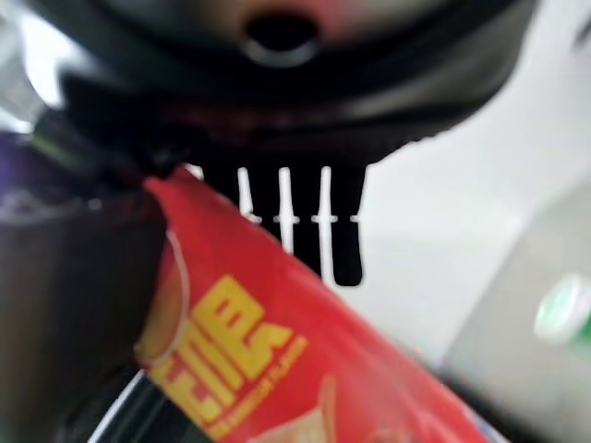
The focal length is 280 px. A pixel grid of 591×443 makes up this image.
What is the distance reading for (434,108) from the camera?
0.063 meters

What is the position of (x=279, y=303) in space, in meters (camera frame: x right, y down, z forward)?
(-0.006, 0.026, 0.102)

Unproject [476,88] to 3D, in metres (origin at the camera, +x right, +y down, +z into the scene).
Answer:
(0.040, -0.032, 0.062)

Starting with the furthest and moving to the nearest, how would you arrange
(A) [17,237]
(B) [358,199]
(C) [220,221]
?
(B) [358,199], (C) [220,221], (A) [17,237]

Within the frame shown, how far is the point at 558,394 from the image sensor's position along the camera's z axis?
0.371 m

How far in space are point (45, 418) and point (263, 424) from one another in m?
0.064

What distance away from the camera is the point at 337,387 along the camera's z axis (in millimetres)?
96

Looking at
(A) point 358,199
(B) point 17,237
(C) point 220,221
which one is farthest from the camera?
(A) point 358,199

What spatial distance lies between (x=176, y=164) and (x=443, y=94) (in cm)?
6.8

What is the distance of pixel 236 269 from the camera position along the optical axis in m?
0.101

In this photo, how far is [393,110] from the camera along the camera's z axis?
0.063 m

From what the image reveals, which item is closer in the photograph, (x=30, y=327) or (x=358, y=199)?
(x=30, y=327)

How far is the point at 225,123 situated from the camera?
6.5cm

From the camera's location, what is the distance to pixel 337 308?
0.350ft

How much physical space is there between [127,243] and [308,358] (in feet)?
0.229

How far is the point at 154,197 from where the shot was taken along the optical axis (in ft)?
0.228

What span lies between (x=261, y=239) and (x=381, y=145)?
2.22 inches

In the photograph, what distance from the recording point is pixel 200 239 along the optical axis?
0.308 feet

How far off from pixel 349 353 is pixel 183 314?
5.9 centimetres

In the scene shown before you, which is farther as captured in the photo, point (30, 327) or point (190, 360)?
point (190, 360)

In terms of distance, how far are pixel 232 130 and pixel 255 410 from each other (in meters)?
0.093

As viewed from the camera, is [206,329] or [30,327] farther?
[206,329]

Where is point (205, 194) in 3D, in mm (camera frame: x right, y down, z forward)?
(-28, -12, 88)
